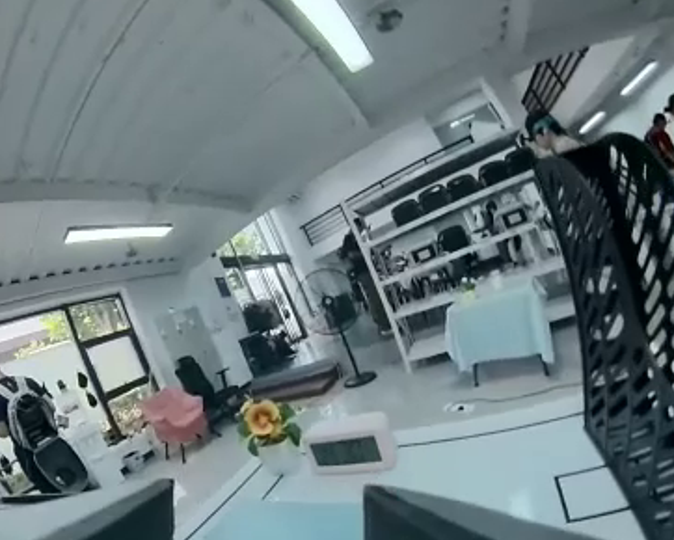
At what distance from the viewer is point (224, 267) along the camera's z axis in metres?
5.613

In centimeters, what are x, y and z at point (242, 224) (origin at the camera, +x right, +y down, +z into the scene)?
(-138.1, -73.1, 418.1)

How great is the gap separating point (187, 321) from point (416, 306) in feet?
10.989

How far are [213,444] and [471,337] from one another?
3024 mm

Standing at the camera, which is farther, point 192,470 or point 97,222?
point 97,222

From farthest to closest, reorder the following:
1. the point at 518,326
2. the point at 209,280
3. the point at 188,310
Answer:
the point at 209,280 → the point at 188,310 → the point at 518,326

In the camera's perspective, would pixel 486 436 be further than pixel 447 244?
No

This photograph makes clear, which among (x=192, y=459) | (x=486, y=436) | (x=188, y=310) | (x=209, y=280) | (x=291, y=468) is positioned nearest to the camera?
(x=486, y=436)

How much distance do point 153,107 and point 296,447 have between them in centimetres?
243.4

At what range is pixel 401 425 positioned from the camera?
192.6 cm

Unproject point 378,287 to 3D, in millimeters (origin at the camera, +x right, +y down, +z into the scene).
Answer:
(433, 174, 2982)

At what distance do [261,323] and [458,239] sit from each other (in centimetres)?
406.7

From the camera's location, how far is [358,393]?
9.365 ft

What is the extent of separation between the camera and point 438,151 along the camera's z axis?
24.749 ft

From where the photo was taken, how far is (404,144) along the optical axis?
7.872m

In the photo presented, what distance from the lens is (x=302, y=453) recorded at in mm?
412

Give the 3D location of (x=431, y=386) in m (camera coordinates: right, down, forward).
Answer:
(0.893, 1.003, 2.427)

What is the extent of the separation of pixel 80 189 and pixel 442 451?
9.635ft

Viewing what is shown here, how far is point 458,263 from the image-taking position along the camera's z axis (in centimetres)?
407.6

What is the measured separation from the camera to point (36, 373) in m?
2.112

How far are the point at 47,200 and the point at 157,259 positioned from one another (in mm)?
2820

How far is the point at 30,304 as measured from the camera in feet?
7.583

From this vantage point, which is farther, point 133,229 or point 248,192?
point 248,192
